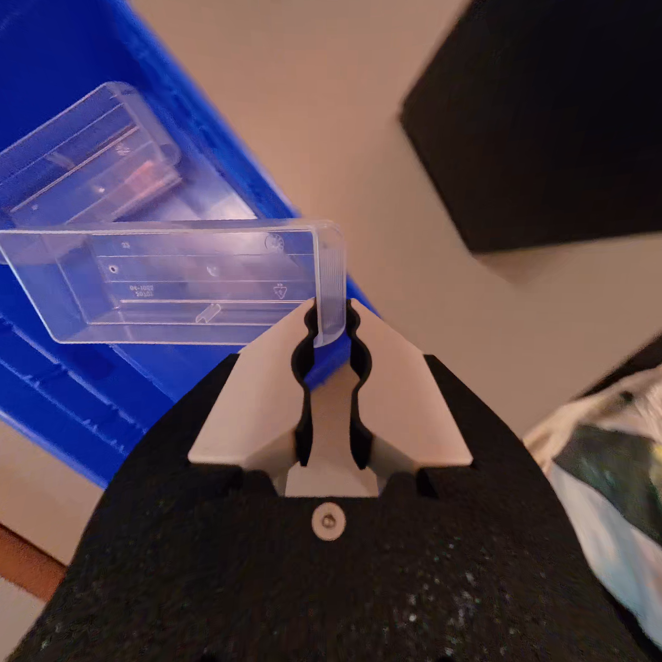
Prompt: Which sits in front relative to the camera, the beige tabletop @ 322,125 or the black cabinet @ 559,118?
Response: The black cabinet

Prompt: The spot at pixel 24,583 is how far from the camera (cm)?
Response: 27.4 centimeters

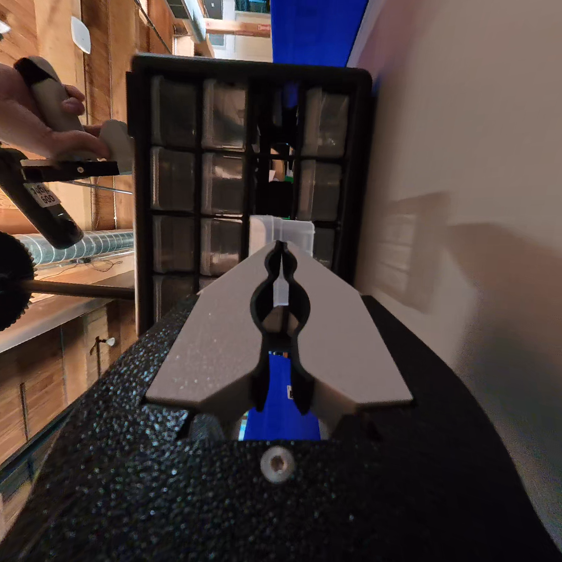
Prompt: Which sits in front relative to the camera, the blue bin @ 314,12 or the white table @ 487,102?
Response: The white table

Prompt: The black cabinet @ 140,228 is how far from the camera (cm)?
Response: 25.9 centimeters

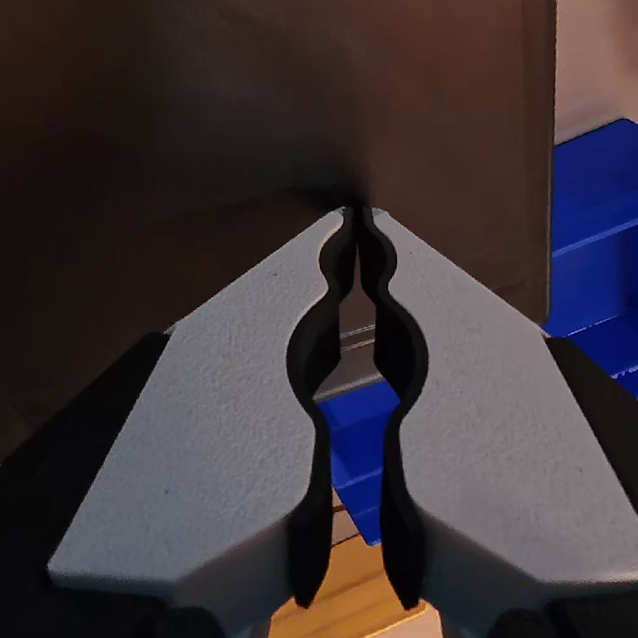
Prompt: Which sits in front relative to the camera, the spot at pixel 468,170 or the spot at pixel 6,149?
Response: The spot at pixel 6,149

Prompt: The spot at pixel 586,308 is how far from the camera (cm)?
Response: 50.5 centimeters

